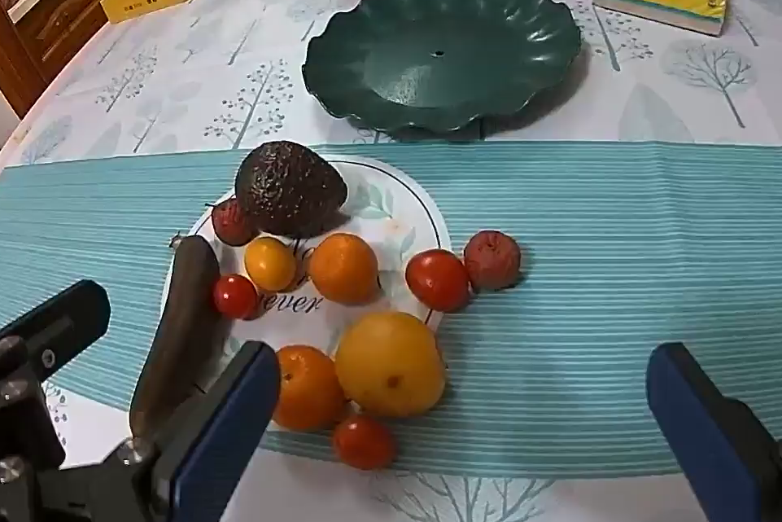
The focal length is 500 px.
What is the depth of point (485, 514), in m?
0.206
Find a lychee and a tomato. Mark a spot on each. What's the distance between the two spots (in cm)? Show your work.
Lychee: at (492, 261), depth ≈ 26.6 cm
Tomato: at (438, 279), depth ≈ 26.3 cm
Offset in the image plane ≈ 3.1 cm
Depth offset = 26.6 - 26.3 = 0.3 cm
Straight-line distance = √(offset in the image plane² + depth offset²) = √(3.1² + 0.3²) = 3.1 cm
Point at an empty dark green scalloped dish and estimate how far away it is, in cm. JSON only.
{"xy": [442, 55], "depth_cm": 42.5}
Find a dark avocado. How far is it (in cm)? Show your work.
Pixel: (289, 187)
Edges: (288, 237), (293, 142)
Apparent size = √((293 - 288)² + (237 - 142)²) = 95 px
Actual size ≈ 6.0 cm
Distance = focal length × actual size / apparent size = 500 × 6.0 / 95 = 31.6 cm
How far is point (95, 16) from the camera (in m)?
1.283
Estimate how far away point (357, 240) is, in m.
0.277
